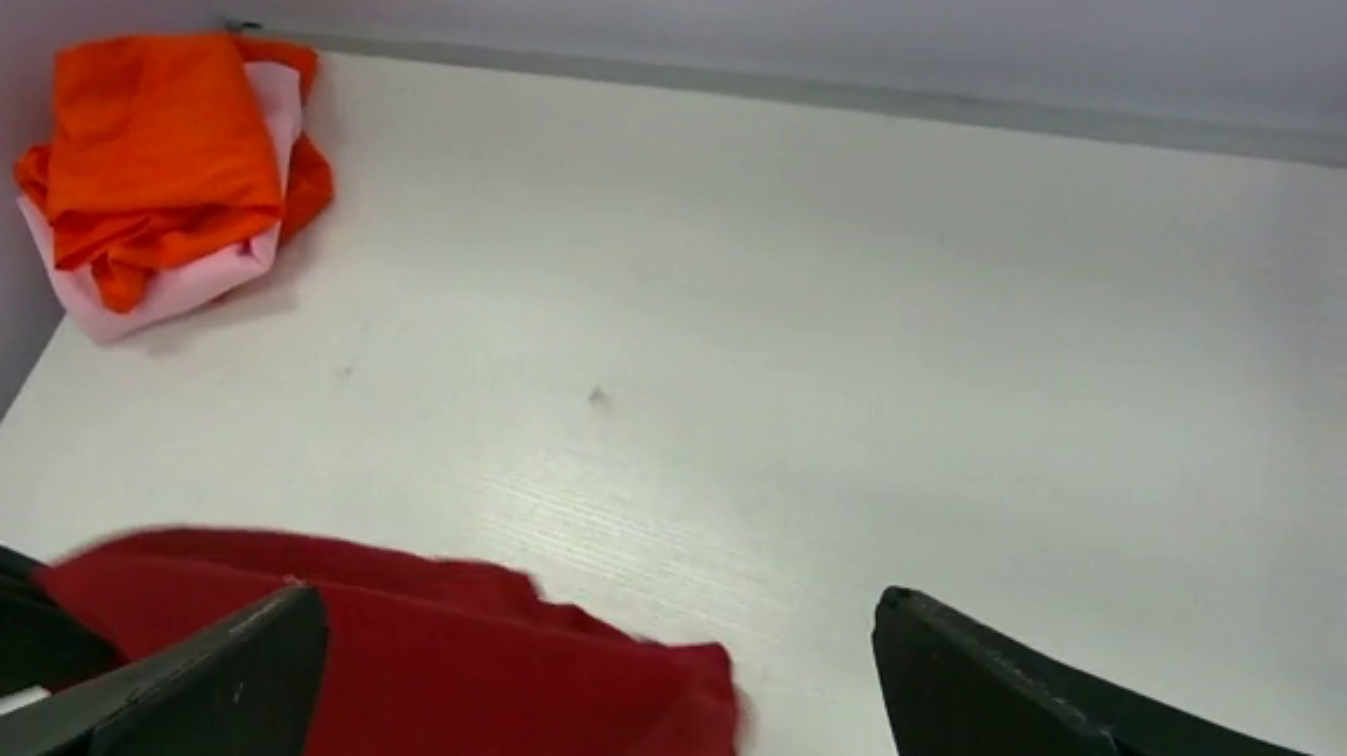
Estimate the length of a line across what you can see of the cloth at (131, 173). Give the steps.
Actual size ≈ 22.7 cm
Endpoints: (22, 187), (317, 151)
Apparent size = √((317 − 22)² + (187 − 151)²) = 297 px
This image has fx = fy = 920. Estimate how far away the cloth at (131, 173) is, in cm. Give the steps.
Depth = focal length × actual size / apparent size = 920 × 22.7 / 297 = 70.3 cm
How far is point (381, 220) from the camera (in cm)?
71.7
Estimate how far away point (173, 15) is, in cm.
83.2
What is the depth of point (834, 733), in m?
0.49
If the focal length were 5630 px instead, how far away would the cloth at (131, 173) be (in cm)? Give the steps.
Depth = focal length × actual size / apparent size = 5630 × 22.7 / 297 = 430.3 cm
